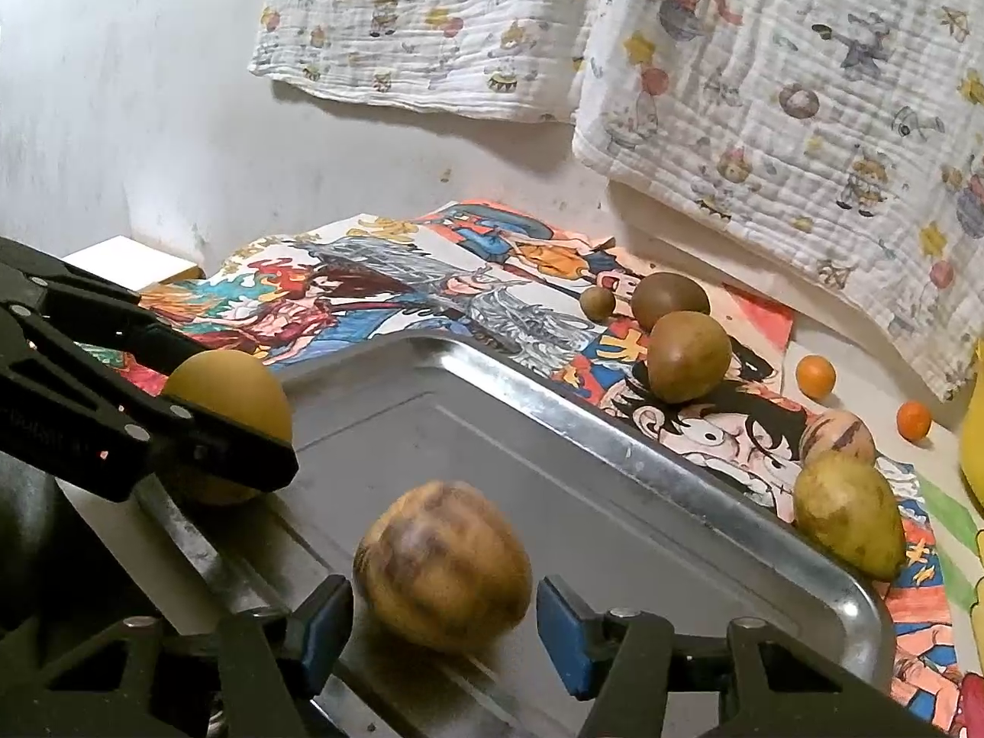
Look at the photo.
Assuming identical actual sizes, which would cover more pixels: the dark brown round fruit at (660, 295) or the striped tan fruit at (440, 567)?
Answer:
The striped tan fruit
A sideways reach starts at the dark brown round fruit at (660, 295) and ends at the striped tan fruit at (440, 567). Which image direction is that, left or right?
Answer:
Left
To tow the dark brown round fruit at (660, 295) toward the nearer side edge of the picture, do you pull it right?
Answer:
Yes
